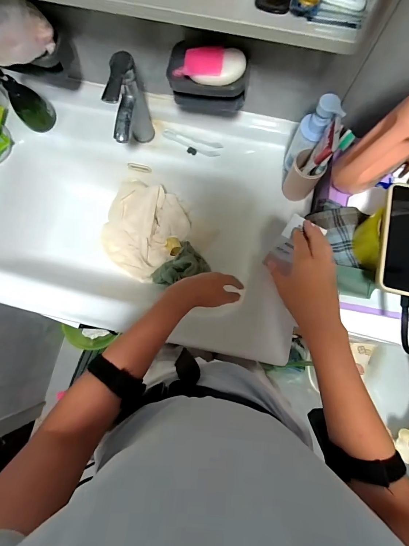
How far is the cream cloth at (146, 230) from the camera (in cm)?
69.5
